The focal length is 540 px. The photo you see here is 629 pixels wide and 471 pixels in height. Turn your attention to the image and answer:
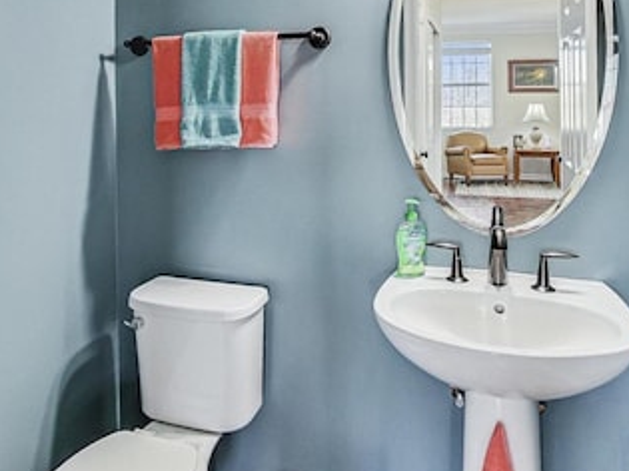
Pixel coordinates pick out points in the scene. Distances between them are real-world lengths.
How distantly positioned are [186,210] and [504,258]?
0.99 metres

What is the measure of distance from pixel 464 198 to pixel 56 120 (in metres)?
1.22

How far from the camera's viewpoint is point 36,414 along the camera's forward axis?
1.64 meters

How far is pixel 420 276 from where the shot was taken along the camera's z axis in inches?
60.1

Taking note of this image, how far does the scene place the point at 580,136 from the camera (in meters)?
1.40

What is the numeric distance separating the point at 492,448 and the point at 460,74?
0.95 metres

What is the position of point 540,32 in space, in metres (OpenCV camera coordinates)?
(0.60, -0.54, 1.41)

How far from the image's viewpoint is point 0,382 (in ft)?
4.96

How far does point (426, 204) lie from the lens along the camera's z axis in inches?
60.8

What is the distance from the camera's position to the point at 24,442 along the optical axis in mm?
1614

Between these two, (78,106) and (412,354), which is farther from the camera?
(78,106)

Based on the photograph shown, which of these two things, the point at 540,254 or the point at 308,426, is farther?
the point at 308,426

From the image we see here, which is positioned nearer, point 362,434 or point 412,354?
point 412,354

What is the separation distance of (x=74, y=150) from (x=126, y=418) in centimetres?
96

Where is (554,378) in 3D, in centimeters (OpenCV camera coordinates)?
(47, 27, 113)

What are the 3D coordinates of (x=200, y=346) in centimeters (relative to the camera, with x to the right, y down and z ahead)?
(-33, 31, 161)

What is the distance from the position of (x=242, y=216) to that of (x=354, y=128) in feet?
1.50

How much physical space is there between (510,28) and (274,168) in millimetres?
782

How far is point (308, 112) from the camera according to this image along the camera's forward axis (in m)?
1.61

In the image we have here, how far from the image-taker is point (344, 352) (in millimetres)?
1690

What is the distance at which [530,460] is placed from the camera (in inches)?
54.5
